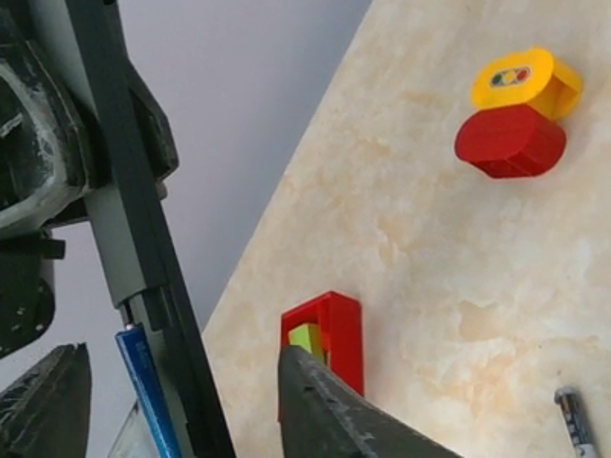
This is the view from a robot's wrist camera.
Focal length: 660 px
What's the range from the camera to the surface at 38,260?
11.7 inches
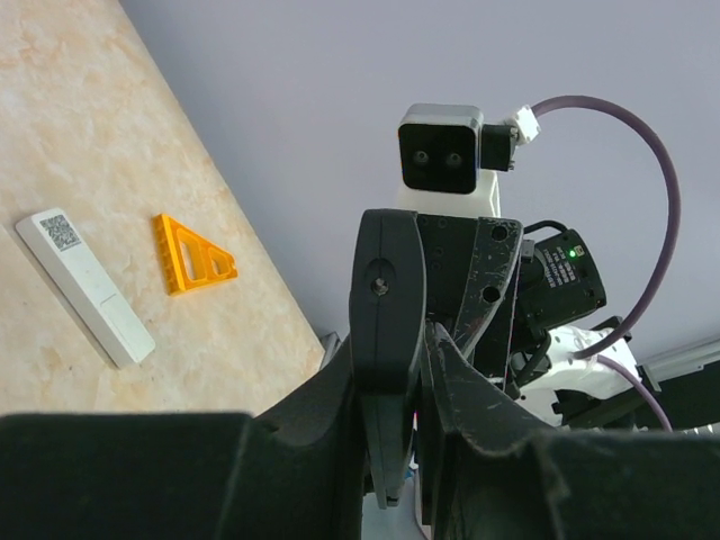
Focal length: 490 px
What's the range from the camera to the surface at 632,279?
32.1 inches
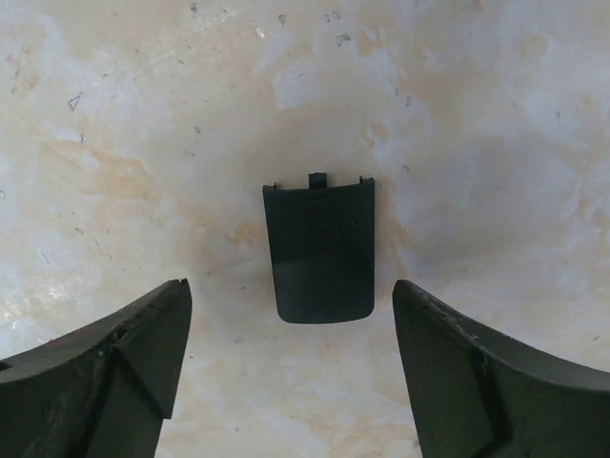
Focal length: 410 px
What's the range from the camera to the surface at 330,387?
7.3 inches
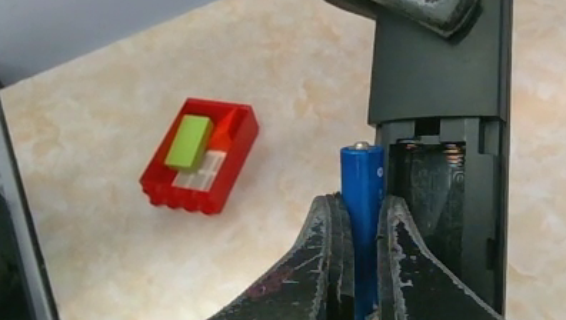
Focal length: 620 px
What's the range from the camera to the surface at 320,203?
5.3 inches
